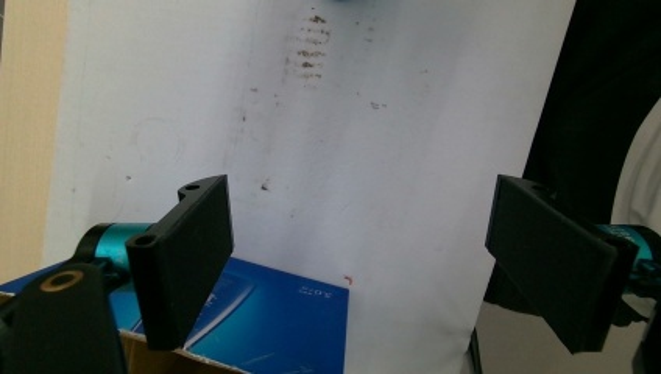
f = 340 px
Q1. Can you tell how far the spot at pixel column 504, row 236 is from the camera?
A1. I'd estimate 98 mm.

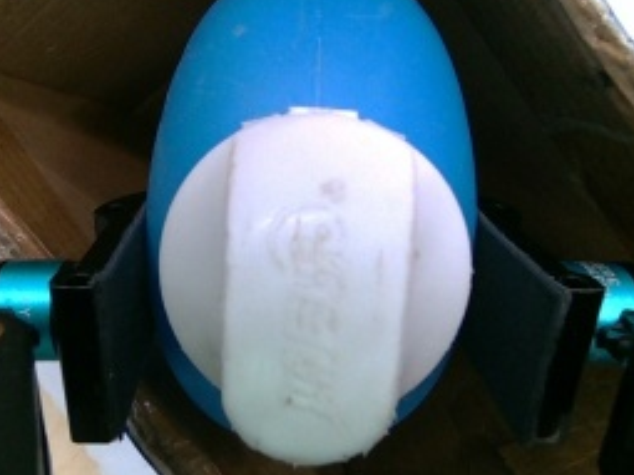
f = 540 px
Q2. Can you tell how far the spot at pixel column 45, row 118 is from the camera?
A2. I'd estimate 129 mm.

